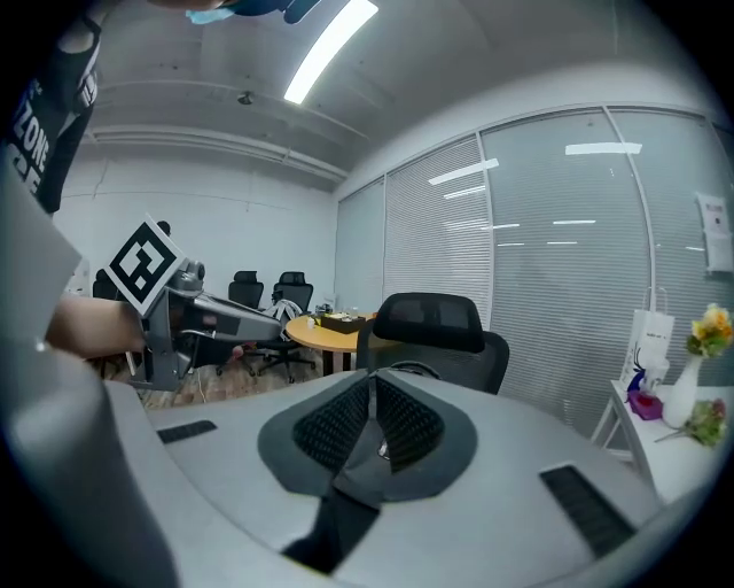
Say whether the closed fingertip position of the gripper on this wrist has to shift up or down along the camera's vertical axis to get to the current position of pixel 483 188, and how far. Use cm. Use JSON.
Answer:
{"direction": "up", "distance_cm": 80.6}

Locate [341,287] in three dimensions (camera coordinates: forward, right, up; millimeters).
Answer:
(2623, -431, 36)

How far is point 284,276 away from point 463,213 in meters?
2.057

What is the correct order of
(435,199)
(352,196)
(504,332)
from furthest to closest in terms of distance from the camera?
(352,196) → (435,199) → (504,332)

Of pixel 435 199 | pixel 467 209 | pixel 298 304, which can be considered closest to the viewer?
pixel 467 209

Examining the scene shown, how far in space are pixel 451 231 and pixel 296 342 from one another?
1.828 meters

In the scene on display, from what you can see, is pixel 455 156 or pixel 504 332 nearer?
pixel 504 332

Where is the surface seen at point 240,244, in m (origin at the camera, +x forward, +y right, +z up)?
(2.066, -1.809, 0.644)

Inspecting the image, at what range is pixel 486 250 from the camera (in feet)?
3.547

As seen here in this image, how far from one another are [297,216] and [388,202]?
149.3 cm

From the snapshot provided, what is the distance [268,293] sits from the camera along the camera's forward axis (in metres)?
2.311

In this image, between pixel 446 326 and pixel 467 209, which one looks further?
pixel 467 209

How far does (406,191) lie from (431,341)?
1618 millimetres

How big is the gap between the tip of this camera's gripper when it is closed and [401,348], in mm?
520

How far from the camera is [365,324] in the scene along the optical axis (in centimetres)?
69.1

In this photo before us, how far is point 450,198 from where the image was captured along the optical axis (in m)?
1.274

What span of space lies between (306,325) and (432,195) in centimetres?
151.8

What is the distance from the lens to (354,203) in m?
2.335

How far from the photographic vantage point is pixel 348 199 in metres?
2.485

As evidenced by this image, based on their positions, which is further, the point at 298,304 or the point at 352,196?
the point at 352,196

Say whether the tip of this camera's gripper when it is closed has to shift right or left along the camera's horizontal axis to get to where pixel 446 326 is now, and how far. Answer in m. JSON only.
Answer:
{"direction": "right", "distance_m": 0.248}

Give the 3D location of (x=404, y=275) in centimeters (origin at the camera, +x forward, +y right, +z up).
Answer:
(168.8, 34.3, 14.8)

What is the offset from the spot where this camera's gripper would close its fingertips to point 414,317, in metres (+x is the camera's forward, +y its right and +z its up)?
(0.461, 0.158, -0.039)

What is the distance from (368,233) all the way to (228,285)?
202.8 cm

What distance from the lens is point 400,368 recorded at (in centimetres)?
49.3

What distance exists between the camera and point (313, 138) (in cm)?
228.1

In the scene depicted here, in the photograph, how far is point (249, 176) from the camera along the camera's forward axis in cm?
202.6
